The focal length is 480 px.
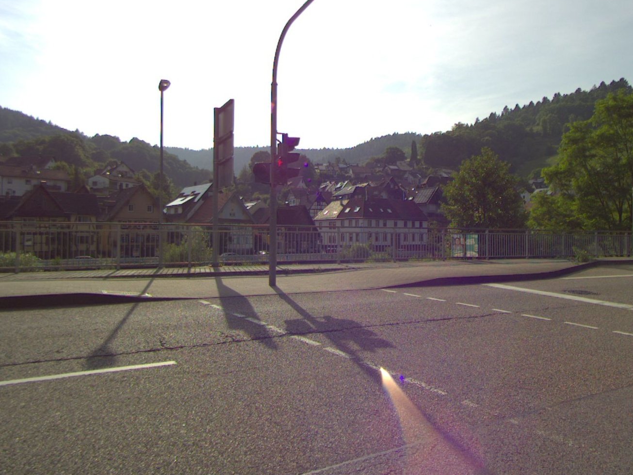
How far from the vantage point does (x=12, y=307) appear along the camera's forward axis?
7672 millimetres

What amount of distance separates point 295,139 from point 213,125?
4062 millimetres

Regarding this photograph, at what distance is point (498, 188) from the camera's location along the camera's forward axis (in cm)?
2528

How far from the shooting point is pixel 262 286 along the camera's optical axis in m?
10.2

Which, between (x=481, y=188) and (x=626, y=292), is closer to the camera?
(x=626, y=292)

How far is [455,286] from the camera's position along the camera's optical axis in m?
11.2

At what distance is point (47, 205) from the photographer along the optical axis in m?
66.4

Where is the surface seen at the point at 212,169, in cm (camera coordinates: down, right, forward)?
(-194, -307, 1409)

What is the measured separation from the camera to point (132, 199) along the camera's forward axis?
245ft

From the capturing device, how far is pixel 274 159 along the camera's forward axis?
35.5 feet

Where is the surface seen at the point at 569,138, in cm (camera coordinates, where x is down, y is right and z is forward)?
(-624, 1662, 3075)

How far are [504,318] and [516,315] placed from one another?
15.0 inches

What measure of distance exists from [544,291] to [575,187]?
22.4 metres

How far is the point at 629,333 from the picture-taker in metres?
6.59

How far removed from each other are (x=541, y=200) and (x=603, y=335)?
92.1 feet

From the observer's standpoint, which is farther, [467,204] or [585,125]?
[585,125]

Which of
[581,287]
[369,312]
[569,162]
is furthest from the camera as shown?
[569,162]

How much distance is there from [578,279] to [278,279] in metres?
8.13

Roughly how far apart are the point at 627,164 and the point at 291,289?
2601cm

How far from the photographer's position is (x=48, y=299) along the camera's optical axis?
26.5 ft

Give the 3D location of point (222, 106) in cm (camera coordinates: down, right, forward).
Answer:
(-363, -271, 1376)

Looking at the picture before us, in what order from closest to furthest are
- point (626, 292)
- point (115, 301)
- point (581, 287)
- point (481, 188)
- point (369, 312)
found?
1. point (369, 312)
2. point (115, 301)
3. point (626, 292)
4. point (581, 287)
5. point (481, 188)

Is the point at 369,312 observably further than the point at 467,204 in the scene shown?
No
